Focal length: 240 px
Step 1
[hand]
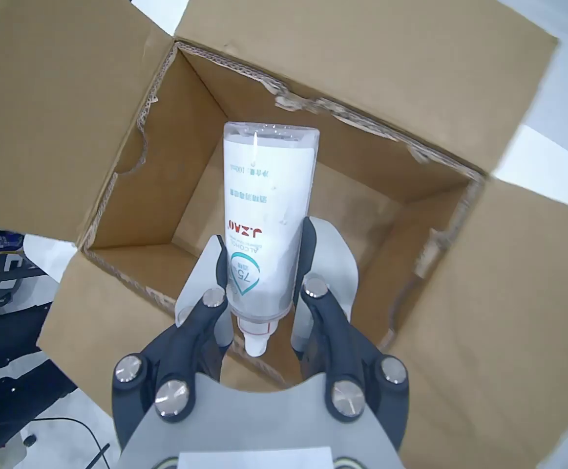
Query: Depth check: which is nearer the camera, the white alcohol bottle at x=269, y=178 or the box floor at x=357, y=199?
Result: the white alcohol bottle
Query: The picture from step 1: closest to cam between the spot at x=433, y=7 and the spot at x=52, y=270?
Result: the spot at x=433, y=7
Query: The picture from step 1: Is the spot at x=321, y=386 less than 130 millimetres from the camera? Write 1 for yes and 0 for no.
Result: 1
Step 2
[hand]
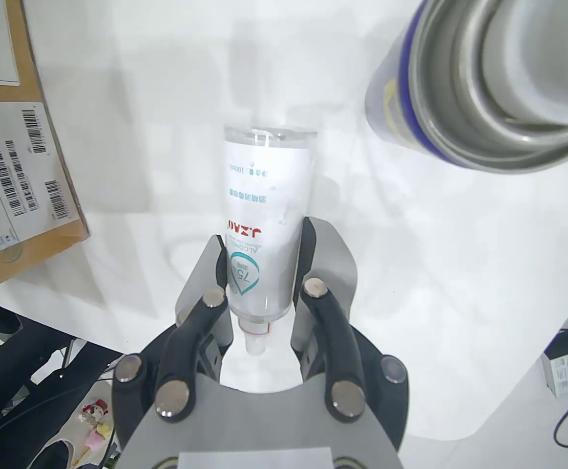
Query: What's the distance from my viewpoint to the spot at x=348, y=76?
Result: ~115 millimetres
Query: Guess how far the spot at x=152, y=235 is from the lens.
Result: ~195 millimetres
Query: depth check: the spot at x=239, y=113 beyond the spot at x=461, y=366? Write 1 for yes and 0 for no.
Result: 0
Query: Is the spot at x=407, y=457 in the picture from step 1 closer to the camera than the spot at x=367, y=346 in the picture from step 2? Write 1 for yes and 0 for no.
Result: 0
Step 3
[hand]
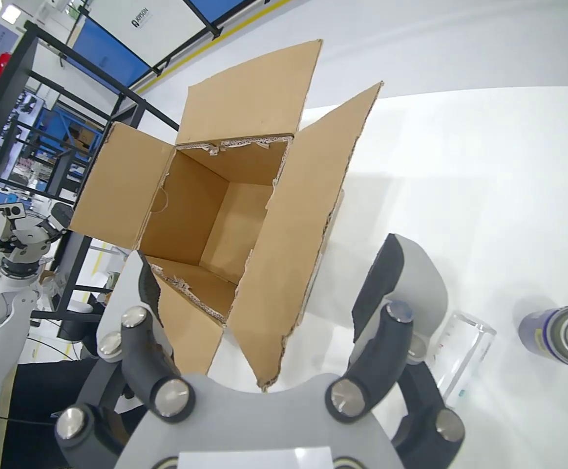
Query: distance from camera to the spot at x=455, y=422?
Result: ~68 millimetres
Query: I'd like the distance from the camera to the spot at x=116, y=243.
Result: ~432 millimetres
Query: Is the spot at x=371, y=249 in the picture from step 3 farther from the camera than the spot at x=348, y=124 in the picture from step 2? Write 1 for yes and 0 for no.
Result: 1
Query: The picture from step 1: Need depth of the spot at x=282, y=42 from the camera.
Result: ~194 millimetres
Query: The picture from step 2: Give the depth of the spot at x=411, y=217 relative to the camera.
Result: ~139 millimetres
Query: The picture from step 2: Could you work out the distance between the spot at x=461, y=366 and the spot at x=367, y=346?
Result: ~157 millimetres
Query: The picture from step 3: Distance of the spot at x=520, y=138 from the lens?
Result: ~267 millimetres
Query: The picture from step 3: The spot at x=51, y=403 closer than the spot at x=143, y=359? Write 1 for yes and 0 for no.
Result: 0
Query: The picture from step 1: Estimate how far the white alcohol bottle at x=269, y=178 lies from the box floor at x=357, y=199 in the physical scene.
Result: ~277 millimetres
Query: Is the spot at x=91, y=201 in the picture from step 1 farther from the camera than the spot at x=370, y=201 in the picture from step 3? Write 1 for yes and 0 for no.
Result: 0
